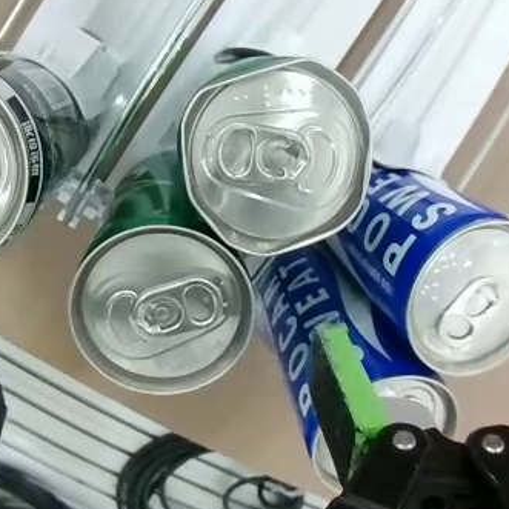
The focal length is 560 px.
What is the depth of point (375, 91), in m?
0.270
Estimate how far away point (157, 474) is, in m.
0.483
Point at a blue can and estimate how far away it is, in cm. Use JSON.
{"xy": [460, 276], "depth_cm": 15.2}
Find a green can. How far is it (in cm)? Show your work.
Location: (162, 296)
Opposite edges: (107, 216), (206, 383)
Size in the image = √((206 − 107)² + (383 − 216)²) = 194 px
Physical size ≈ 5.5 cm
Depth = focal length × physical size ÷ size in the image = 560 × 5.5 ÷ 194 = 15.9 cm
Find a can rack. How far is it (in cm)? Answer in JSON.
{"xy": [142, 86], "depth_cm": 26.3}
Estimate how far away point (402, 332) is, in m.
0.160
